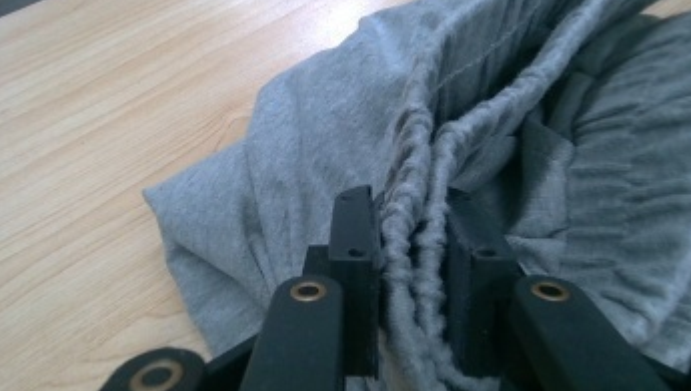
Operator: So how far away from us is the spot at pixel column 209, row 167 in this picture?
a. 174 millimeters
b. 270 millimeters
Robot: a
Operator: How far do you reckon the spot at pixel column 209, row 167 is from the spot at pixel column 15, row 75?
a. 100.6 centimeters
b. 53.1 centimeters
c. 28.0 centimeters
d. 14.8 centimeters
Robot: d
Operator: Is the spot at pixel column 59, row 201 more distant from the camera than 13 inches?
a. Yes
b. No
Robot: b
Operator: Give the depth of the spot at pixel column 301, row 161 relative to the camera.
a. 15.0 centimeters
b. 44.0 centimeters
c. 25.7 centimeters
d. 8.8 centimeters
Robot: a
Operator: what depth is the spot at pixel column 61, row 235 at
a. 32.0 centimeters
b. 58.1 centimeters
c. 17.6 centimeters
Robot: c
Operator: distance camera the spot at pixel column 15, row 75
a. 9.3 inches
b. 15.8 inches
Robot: a
